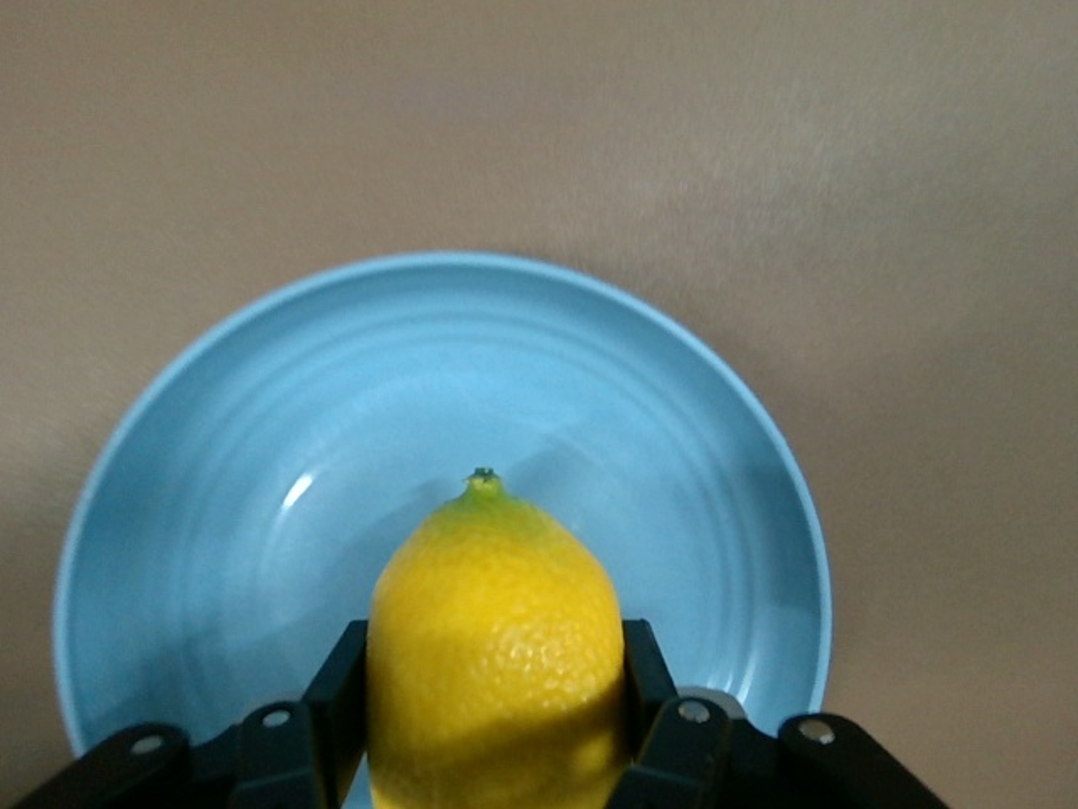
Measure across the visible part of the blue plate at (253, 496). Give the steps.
True size ≈ 17.6 cm
Edges: (78, 508), (805, 485)
Size in pixels = √((805 − 78)² + (508 − 485)²) = 727 px
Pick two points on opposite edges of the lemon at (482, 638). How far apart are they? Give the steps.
True size ≈ 5.2 cm
Edges: (368, 638), (622, 638)
Size in pixels = 622 − 368 = 254 px
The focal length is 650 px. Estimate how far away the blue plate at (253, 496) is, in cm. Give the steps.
Depth = focal length × true size ÷ size in pixels = 650 × 17.6 ÷ 727 = 15.7 cm
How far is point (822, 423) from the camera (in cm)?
19.2
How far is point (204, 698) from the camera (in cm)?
17.1
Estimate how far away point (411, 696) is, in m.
0.121
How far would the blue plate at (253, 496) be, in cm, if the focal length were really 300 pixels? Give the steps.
Depth = focal length × true size ÷ size in pixels = 300 × 17.6 ÷ 727 = 7.3 cm
